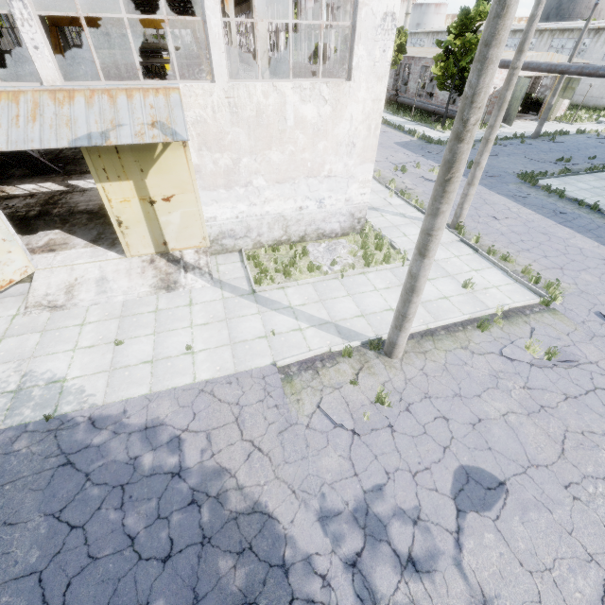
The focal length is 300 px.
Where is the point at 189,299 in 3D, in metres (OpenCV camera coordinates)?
(-3.62, -0.11, 9.70)

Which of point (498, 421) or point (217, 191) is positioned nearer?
point (498, 421)

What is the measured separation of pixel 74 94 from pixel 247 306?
6866mm

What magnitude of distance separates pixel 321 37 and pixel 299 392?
977 cm

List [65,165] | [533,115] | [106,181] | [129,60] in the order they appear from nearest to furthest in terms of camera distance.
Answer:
[106,181], [65,165], [129,60], [533,115]

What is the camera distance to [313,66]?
14266 millimetres

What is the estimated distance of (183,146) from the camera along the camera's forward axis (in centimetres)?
909

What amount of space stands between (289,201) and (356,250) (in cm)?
324

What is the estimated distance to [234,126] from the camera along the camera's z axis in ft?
30.0

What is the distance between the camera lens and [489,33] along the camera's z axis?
3.89 meters

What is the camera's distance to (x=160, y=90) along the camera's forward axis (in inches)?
313

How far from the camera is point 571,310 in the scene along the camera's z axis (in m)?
9.55

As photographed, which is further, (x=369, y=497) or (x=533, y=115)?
(x=533, y=115)

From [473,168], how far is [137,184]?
1227 cm

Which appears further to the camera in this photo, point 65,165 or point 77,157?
point 77,157

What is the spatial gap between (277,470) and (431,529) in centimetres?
287

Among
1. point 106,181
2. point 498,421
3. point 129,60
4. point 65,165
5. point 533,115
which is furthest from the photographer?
point 533,115

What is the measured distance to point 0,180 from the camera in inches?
640

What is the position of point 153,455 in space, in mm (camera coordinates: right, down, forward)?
(-2986, 3062, 6066)

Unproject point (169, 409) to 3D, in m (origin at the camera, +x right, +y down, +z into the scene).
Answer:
(-2.99, 2.41, 6.81)

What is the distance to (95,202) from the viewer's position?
14.2m

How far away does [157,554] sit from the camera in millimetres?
4902

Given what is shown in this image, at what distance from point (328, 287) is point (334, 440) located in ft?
17.0
